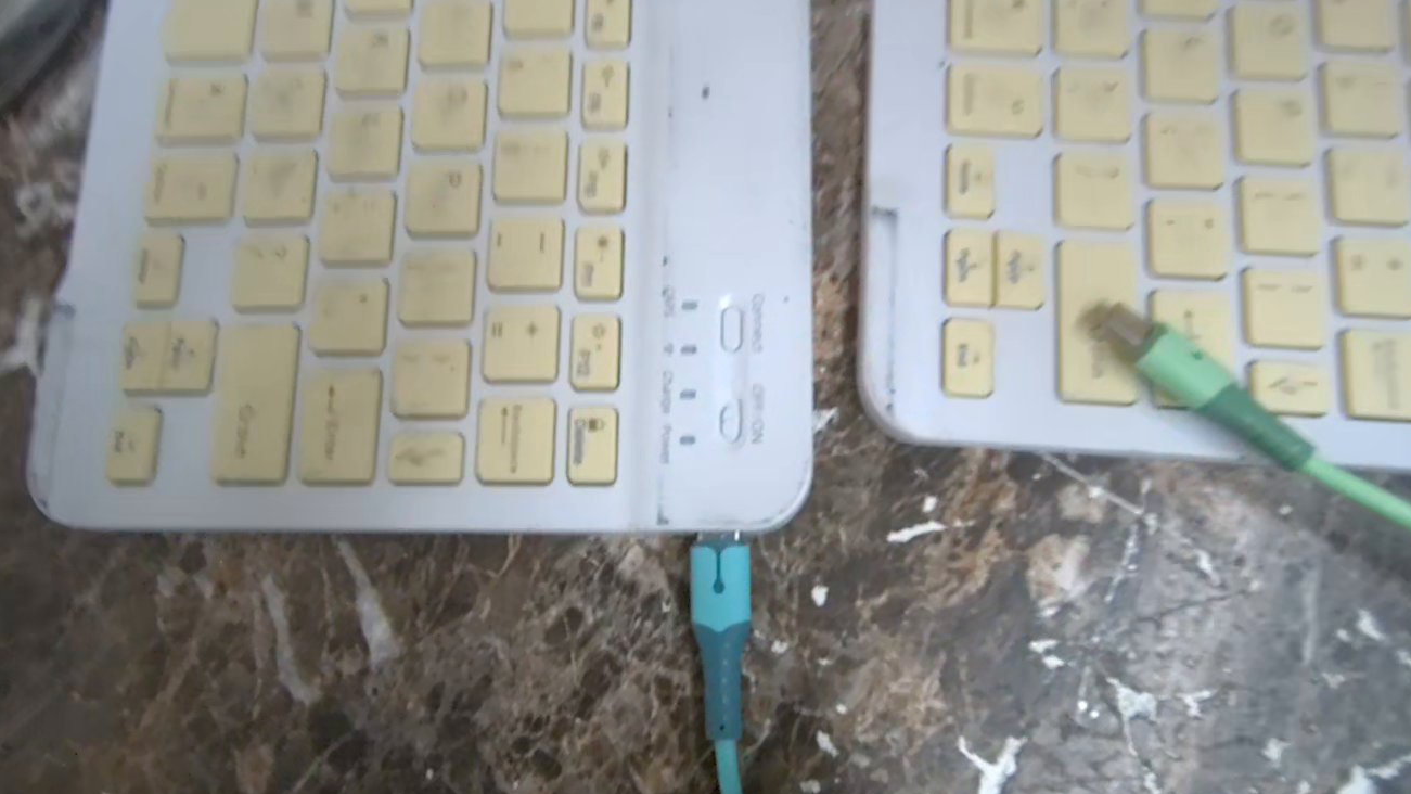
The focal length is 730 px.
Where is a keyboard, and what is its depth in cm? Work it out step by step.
Location: (436, 285)
Opposite edges: (86, 165), (809, 165)
Span in pixels = 809 - 86 = 723 px
Physical span ≈ 14.8 cm
Distance = focal length × physical span / span in pixels = 730 × 14.8 / 723 = 14.9 cm
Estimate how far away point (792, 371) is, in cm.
13.5
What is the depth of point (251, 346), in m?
0.142
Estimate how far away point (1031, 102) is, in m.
0.142
